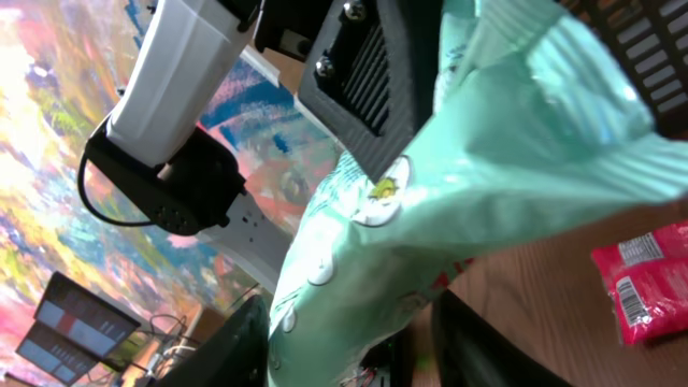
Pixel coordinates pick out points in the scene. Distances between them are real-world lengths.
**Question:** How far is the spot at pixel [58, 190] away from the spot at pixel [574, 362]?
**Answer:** ~63.9 in

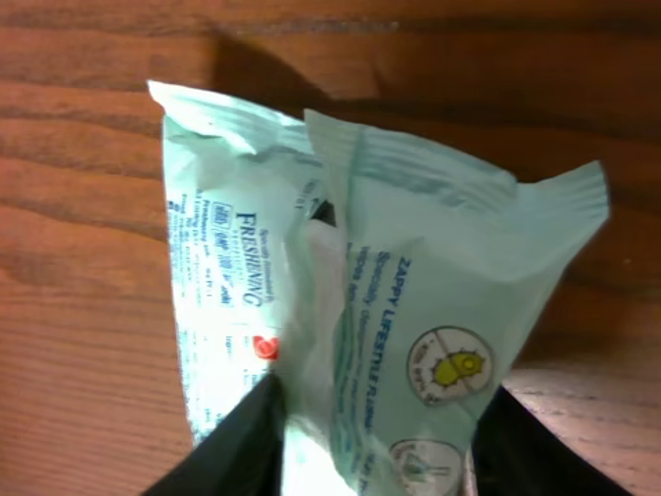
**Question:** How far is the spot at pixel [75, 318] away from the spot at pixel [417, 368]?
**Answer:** ~4.3 in

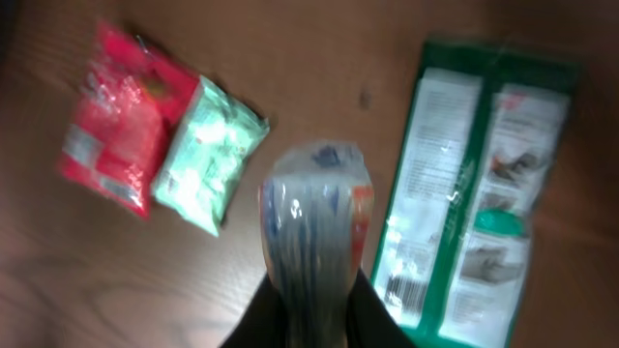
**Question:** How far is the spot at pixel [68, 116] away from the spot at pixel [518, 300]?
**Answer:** ~20.3 in

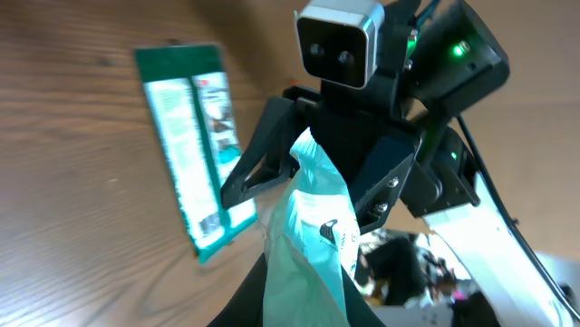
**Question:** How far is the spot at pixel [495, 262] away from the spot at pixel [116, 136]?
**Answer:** ~16.2 in

